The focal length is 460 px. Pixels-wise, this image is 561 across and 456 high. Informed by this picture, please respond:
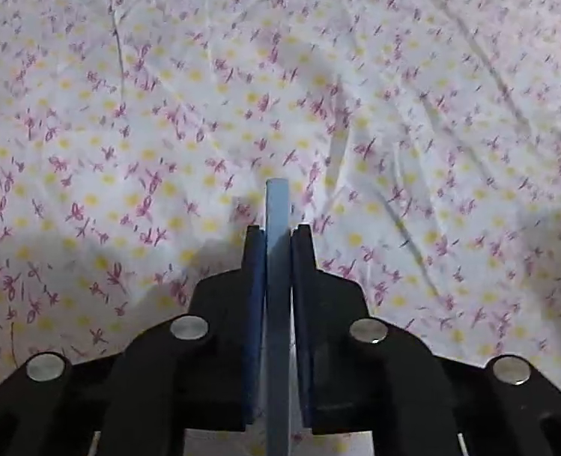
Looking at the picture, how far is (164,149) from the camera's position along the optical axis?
0.160 meters

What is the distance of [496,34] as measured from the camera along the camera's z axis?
0.203 metres

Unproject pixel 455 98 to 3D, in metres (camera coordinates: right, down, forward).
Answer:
(0.075, -0.052, 0.181)

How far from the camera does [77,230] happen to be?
0.144 meters

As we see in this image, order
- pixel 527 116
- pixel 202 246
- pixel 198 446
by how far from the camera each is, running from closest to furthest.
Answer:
pixel 198 446
pixel 202 246
pixel 527 116

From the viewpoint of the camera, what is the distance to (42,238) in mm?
142

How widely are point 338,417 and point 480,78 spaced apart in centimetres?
17.1

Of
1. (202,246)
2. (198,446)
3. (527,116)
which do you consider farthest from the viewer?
(527,116)

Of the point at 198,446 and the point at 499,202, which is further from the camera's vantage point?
the point at 499,202

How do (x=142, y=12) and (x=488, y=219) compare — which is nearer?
(x=488, y=219)

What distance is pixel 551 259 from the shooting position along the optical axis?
151 mm

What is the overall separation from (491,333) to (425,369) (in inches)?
3.30

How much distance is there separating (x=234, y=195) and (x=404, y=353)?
0.094 metres

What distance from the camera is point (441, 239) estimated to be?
0.153m

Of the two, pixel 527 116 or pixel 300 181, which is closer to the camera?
pixel 300 181

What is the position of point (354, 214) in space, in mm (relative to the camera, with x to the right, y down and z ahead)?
(25, -4, 155)

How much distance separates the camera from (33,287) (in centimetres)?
13.4

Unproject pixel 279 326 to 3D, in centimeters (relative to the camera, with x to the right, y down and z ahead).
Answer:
(0.0, 2.7, 12.3)

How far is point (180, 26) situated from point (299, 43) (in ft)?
0.178

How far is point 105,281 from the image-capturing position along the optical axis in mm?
138

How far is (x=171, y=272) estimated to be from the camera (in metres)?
0.142

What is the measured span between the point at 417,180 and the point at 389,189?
0.011 metres

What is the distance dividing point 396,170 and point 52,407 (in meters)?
0.136
